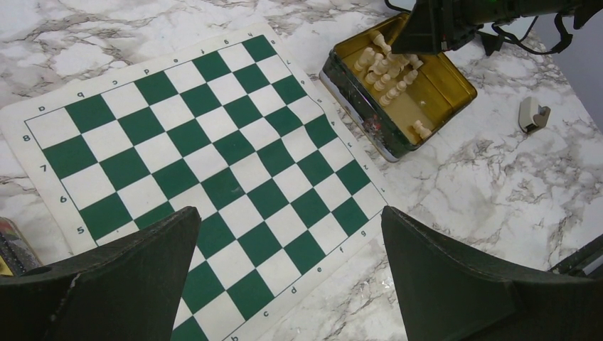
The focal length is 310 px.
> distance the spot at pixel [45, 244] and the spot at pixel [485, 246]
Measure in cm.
approx. 51.7 centimetres
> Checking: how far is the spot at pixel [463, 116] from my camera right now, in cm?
approx. 50.4 centimetres
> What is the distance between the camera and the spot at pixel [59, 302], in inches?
approx. 2.5 inches
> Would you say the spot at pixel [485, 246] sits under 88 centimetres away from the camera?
yes
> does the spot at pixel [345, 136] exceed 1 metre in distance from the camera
no
